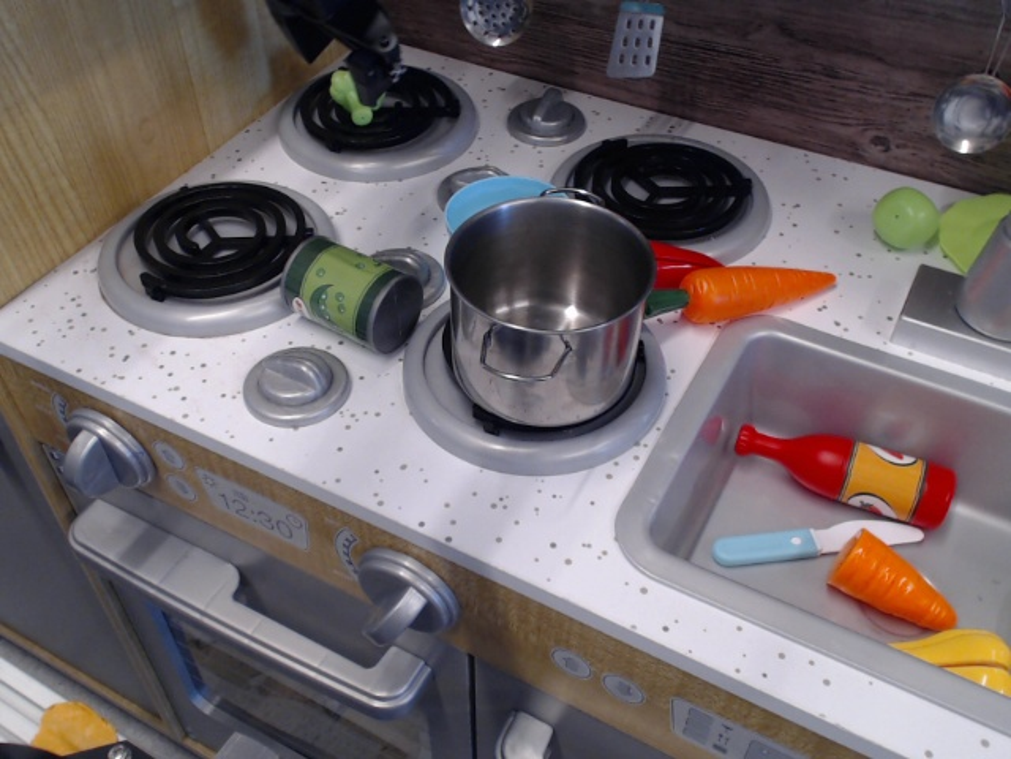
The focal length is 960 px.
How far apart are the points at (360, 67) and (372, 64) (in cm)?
0.6
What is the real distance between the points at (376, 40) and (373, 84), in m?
0.032
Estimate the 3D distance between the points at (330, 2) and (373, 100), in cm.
6.4
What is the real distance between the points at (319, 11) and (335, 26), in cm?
1.2
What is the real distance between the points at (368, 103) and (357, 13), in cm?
5.9
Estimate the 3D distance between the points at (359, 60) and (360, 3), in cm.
2.8
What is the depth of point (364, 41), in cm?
49.4
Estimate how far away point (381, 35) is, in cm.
49.4
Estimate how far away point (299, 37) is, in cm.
54.9
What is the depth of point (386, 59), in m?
0.501
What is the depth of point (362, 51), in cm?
50.8
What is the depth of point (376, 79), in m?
0.521
